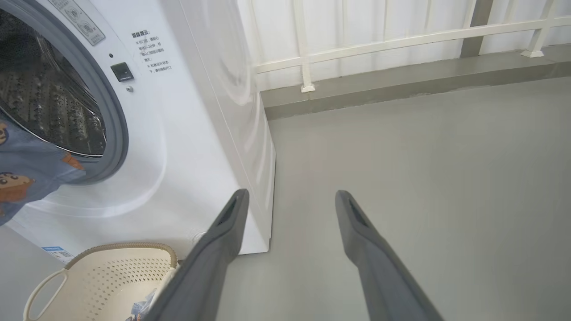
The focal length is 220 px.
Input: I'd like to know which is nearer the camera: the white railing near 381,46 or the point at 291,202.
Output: point at 291,202
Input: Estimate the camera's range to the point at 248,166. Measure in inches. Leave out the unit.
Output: 17.5
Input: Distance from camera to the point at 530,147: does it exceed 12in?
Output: Yes.
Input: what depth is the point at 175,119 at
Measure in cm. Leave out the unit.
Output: 30.1
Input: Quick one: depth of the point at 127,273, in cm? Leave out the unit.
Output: 52.2
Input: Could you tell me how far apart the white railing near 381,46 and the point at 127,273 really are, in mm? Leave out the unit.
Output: 1194
